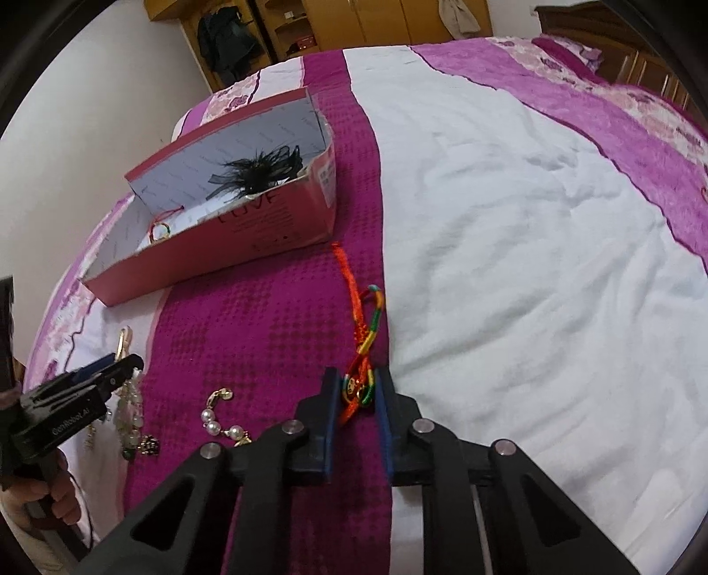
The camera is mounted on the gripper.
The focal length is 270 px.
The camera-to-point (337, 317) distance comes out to 0.135 meters.
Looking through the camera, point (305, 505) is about 0.088 meters away.
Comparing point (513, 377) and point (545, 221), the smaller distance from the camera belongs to point (513, 377).
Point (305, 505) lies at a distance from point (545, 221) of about 0.201 meters.
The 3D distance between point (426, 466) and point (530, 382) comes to 0.060 meters.
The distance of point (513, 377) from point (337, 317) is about 0.087 meters.
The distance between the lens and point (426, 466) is 0.064 meters.
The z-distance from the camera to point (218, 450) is 0.064 meters.
